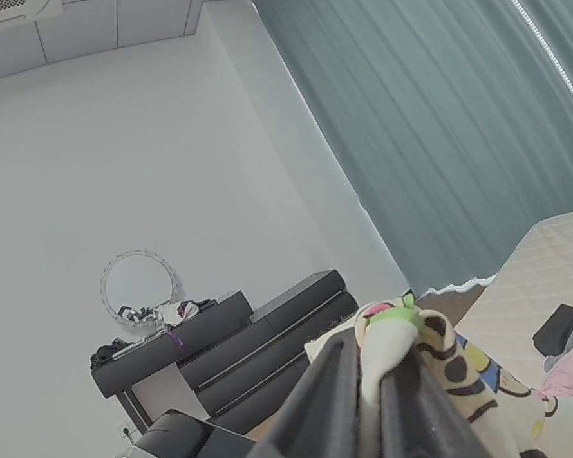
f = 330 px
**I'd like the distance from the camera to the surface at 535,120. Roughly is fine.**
117 cm from the camera.

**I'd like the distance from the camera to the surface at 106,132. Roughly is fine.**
231 cm from the camera.

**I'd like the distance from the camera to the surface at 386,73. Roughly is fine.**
176 cm from the camera.

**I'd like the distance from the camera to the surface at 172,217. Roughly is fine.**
237 cm from the camera.

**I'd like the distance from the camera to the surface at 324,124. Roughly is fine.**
245 cm from the camera.

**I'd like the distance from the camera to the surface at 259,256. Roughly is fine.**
253 cm from the camera.

